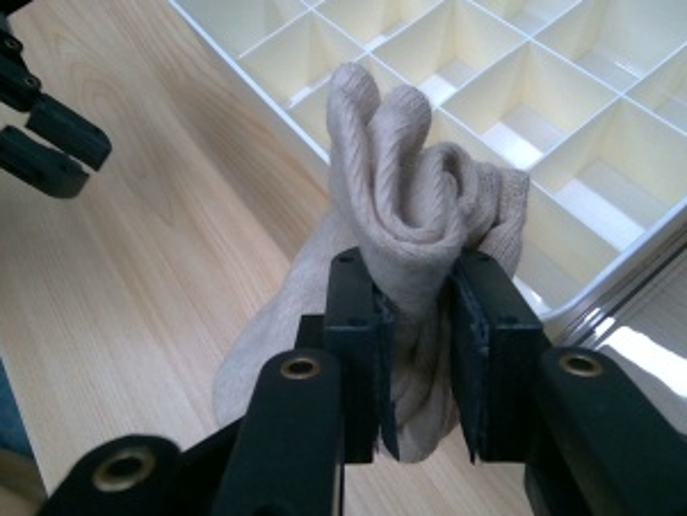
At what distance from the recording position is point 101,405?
0.896 feet

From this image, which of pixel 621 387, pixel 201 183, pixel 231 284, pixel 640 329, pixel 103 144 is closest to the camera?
pixel 621 387

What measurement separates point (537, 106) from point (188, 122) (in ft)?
0.765

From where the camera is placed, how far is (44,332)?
0.302 metres

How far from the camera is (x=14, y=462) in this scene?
1.133ft

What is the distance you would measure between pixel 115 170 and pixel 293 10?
0.162 m

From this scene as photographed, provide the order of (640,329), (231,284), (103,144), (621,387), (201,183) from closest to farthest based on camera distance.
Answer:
(621,387) → (640,329) → (103,144) → (231,284) → (201,183)

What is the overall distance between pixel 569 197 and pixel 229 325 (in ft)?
0.648

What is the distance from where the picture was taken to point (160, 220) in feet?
1.049

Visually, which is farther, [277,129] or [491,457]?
[277,129]

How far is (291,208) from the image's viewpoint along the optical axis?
301 millimetres

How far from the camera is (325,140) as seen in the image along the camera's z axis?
29.5 centimetres

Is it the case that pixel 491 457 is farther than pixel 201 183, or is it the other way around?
pixel 201 183

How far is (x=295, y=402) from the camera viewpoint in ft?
0.203

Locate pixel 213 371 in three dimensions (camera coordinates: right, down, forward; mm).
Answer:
(-69, 60, 267)

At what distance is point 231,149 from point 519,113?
0.184 metres

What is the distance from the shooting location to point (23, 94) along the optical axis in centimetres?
24.7

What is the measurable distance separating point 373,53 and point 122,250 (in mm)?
194

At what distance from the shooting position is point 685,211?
173 mm

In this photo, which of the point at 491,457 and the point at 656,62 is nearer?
the point at 491,457

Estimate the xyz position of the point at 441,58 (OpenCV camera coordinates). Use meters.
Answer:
(0.062, -0.127, 0.310)

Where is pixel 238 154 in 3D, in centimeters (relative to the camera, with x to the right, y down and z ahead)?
(-6.9, -6.8, 32.9)
